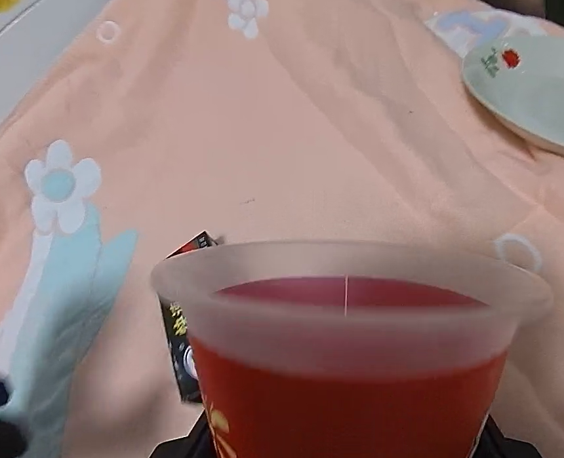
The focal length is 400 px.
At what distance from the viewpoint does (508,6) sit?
35.1 centimetres

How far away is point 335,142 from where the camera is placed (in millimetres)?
267

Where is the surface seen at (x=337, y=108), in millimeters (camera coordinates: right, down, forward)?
(35, -82, 264)

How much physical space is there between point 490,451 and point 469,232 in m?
0.14

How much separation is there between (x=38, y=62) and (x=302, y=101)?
11.65 inches

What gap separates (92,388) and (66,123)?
260mm

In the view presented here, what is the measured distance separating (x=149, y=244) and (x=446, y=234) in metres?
0.22

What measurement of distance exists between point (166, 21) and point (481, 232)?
1.018 ft

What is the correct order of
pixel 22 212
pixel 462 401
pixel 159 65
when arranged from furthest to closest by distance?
pixel 22 212
pixel 159 65
pixel 462 401

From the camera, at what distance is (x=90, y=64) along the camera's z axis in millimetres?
347

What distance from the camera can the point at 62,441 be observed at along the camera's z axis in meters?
0.22

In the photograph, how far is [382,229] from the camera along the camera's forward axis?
22.2cm

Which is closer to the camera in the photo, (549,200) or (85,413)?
(549,200)

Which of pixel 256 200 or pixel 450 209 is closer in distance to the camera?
pixel 450 209

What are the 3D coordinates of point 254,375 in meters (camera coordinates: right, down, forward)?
(-0.005, 0.023, 0.062)

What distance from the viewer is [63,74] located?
350 mm

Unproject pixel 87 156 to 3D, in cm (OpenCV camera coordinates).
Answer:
(-19.3, -7.8, 36.5)

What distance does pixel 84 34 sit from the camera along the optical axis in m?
0.34

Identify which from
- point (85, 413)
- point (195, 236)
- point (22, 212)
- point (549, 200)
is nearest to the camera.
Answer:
point (549, 200)

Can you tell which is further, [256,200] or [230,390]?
[256,200]

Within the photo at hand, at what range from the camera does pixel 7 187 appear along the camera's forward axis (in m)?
0.36

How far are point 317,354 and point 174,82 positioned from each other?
330 mm

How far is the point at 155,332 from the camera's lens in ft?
0.80
